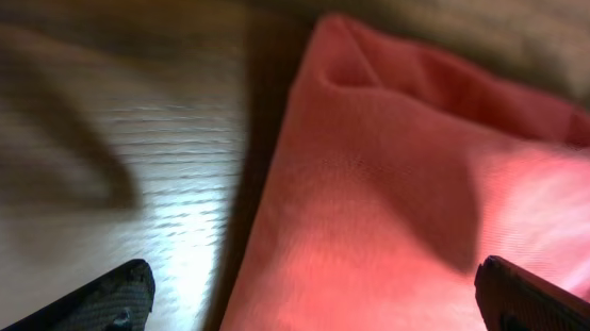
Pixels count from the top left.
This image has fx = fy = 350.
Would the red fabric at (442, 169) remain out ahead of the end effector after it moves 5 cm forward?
no

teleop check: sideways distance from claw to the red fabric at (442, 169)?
right by 4.3 cm

